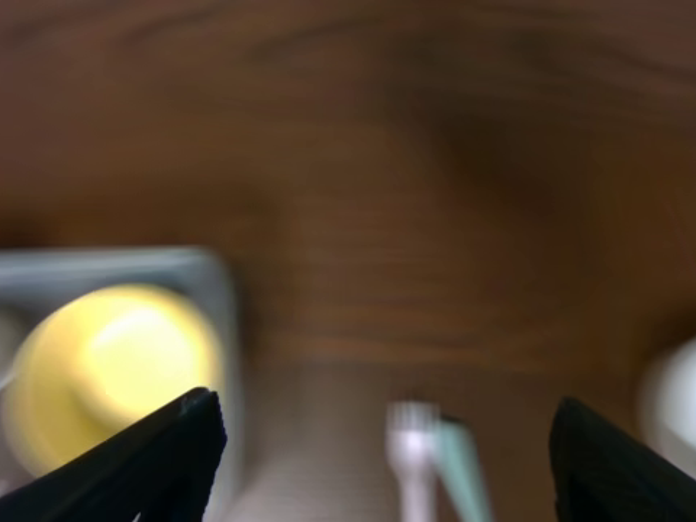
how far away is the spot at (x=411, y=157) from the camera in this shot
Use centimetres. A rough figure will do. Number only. 38
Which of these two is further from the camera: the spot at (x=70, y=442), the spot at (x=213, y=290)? spot at (x=213, y=290)
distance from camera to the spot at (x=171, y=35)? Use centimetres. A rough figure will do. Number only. 39
